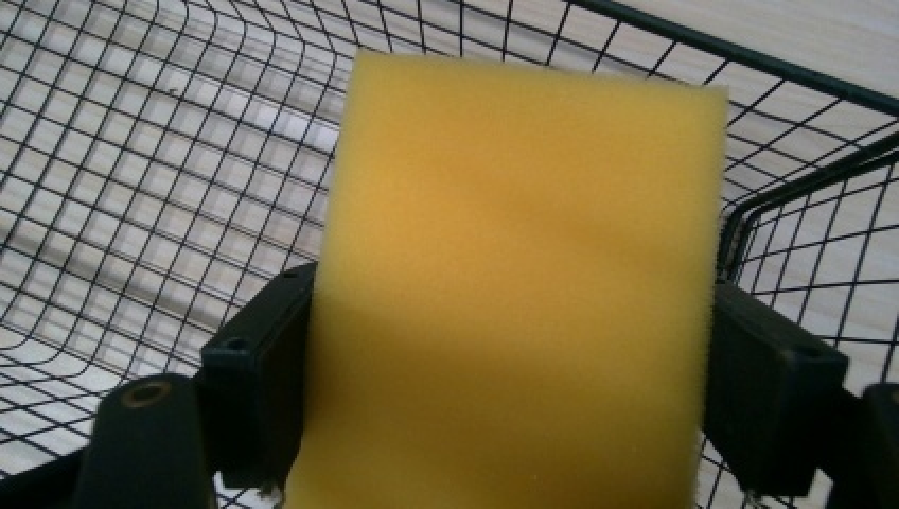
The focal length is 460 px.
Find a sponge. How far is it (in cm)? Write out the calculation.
Location: (507, 344)
Edges: (316, 277), (708, 316)
Apparent size = sqrt((708 - 316)^2 + (316 - 277)^2) = 394 px
Physical size ≈ 6.8 cm
Depth = focal length * physical size / apparent size = 460 * 6.8 / 394 = 7.9 cm
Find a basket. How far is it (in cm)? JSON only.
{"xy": [172, 102], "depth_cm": 18.3}
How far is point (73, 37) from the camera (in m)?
0.189
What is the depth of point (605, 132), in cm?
7.9
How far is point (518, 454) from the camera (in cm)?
7.7
